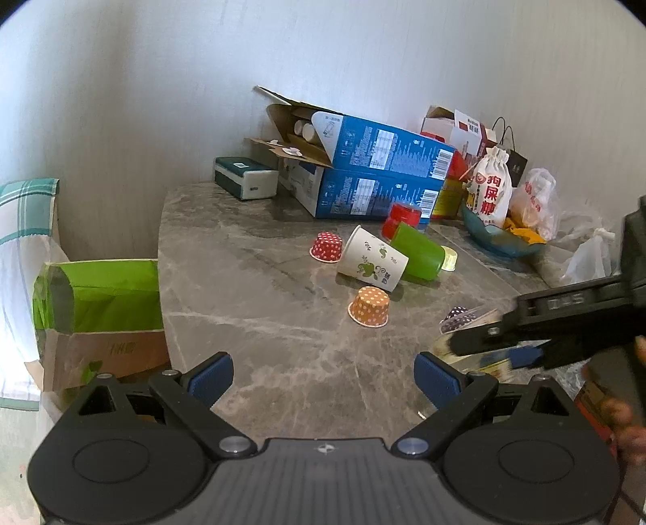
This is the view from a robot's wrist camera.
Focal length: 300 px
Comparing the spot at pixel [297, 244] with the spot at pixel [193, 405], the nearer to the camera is the spot at pixel [193, 405].
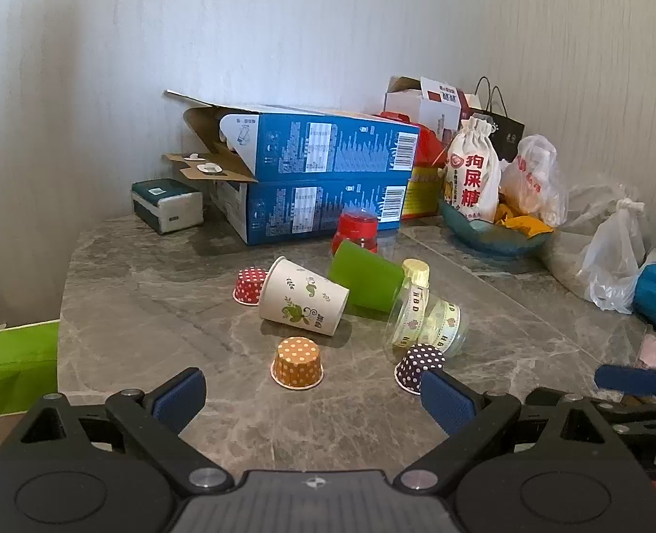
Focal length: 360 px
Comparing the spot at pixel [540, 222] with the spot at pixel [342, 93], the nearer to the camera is the spot at pixel [540, 222].
